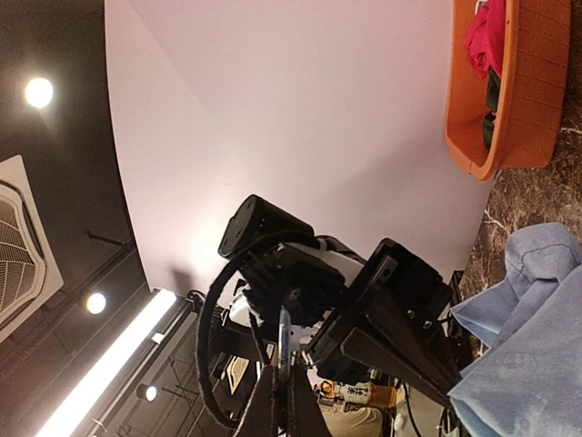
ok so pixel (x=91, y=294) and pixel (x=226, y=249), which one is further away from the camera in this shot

pixel (x=91, y=294)

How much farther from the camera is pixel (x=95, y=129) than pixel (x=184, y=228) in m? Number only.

1.71

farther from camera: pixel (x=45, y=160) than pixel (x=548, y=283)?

Yep

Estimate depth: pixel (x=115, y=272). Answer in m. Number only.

2.66

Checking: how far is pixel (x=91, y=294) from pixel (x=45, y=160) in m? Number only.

1.18

